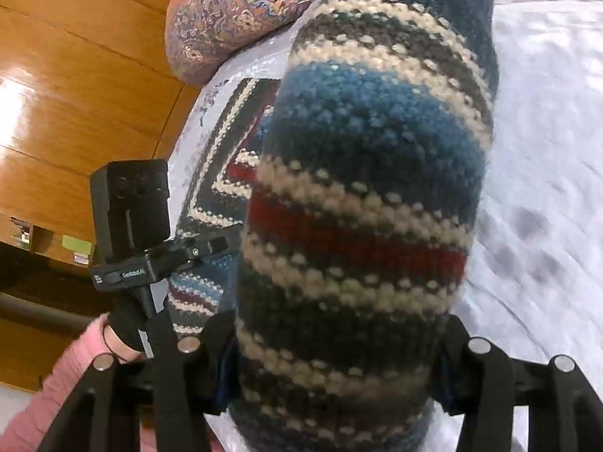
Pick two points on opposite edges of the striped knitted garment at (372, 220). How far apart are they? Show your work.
Actual size: about 6.4 cm
Edge pixels: (252, 192), (470, 243)
Apparent size = sqrt((470 - 252)^2 + (243 - 192)^2) = 224 px
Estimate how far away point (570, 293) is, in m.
0.162
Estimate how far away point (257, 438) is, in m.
0.076
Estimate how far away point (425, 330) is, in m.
0.076
